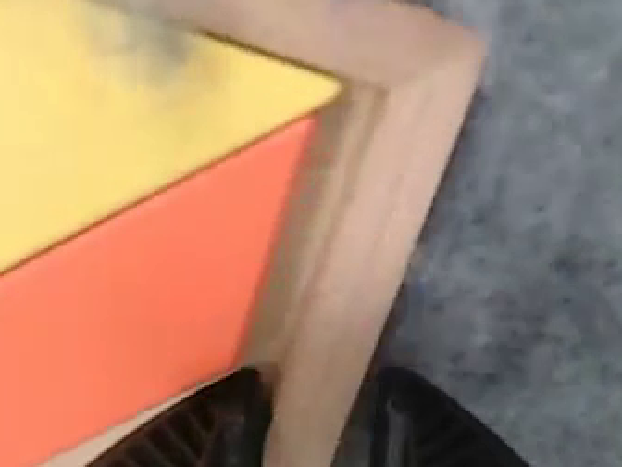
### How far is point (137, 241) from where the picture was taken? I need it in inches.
Approx. 4.4 inches

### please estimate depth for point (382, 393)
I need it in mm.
Approx. 119 millimeters

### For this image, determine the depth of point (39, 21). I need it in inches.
Approx. 3.9 inches

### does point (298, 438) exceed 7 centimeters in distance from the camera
Yep

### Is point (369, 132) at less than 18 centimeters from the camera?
Yep

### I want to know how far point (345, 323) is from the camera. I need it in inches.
Approx. 4.6 inches

